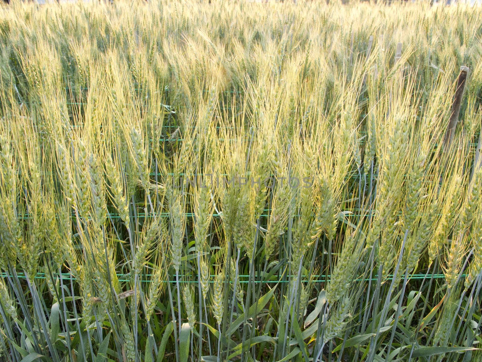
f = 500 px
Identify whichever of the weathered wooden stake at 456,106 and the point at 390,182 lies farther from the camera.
The weathered wooden stake at 456,106.
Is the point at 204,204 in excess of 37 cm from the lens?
Yes
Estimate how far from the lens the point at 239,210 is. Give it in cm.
Roughly 86.7 cm from the viewpoint.
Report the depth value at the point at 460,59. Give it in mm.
Around 1694 mm.
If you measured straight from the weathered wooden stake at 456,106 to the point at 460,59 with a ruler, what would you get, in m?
Around 0.427 m, point to point.
